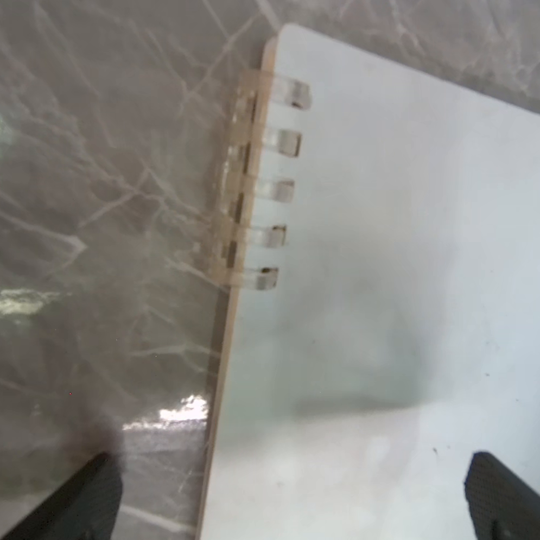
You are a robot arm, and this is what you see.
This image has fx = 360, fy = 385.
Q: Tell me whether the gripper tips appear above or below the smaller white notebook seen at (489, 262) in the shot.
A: In the shot, the gripper tips are below the smaller white notebook seen at (489, 262).
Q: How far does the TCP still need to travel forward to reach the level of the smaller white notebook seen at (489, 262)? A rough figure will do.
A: 4 cm along the approach axis.
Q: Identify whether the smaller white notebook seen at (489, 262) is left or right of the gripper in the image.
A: Should be right.
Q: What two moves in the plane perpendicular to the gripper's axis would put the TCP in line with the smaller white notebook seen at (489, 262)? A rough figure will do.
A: You'd move 6 cm to the right and 4 cm up.
